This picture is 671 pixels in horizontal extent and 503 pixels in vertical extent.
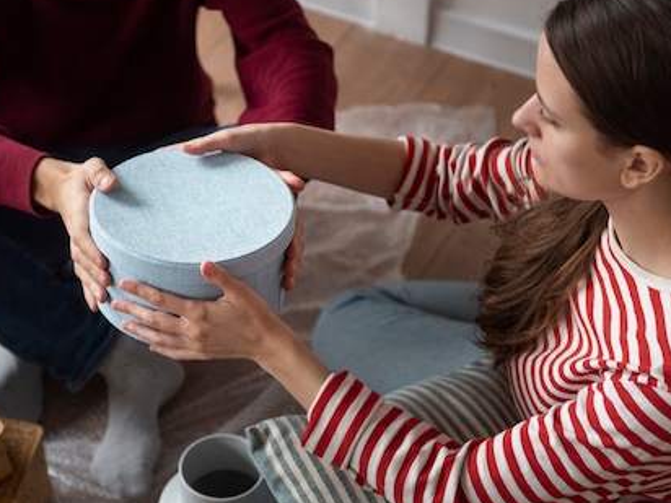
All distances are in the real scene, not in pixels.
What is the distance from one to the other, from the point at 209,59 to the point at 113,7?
0.82m

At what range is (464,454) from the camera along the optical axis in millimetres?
1182

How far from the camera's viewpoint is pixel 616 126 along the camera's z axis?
3.41 ft

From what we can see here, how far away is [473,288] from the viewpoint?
1776mm

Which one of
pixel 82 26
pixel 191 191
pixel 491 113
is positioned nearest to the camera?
pixel 191 191

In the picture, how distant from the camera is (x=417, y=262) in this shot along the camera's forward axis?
2016mm

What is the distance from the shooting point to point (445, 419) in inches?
53.0

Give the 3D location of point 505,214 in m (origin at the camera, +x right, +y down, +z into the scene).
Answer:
(0.20, -0.04, 1.43)

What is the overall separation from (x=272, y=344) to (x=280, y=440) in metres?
0.18

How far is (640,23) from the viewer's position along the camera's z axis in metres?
1.02

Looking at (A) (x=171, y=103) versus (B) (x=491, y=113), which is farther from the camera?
(B) (x=491, y=113)

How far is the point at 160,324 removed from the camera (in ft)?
3.87

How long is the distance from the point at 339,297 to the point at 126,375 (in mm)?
329

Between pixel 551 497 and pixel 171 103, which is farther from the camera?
pixel 171 103

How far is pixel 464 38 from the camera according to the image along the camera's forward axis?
239cm

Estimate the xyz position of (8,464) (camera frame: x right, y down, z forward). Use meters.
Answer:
(-0.41, 0.27, 1.52)

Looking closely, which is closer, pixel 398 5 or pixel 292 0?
pixel 292 0

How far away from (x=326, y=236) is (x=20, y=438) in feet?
2.24

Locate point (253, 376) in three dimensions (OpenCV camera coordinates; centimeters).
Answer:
(-12, 19, 182)

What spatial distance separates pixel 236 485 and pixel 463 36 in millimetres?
1188

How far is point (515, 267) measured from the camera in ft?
4.36

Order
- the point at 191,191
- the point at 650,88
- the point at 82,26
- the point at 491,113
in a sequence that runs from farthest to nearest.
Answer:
the point at 491,113
the point at 82,26
the point at 191,191
the point at 650,88

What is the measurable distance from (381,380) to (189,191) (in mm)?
489
